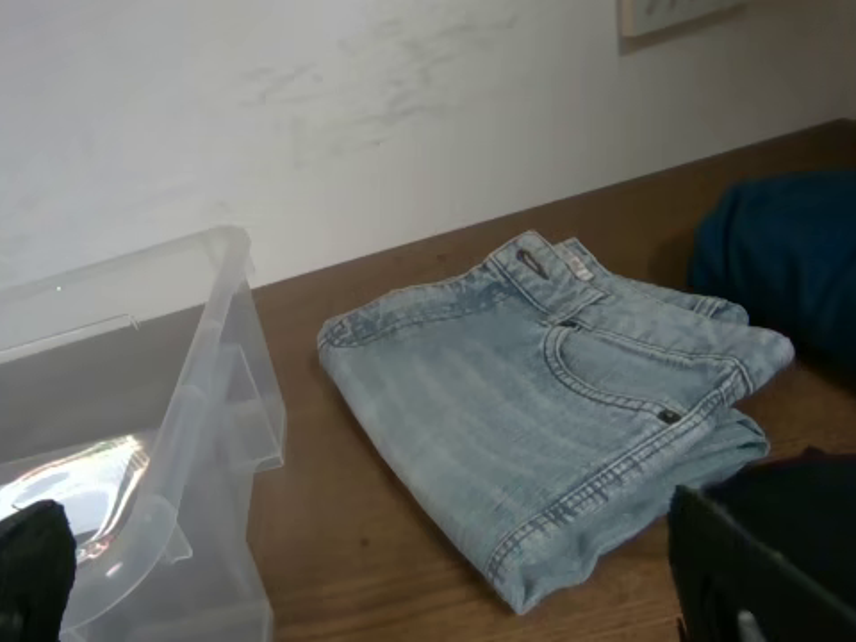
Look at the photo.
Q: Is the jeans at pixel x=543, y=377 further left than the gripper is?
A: no
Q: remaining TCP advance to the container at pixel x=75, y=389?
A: 11.8 inches
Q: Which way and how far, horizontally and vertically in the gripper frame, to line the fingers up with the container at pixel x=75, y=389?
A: left 8.1 inches, down 6.2 inches
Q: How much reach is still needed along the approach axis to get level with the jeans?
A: 8.6 inches
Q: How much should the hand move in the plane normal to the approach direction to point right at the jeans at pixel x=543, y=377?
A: right 4.4 inches, down 3.9 inches
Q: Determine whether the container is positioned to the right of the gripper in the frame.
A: no
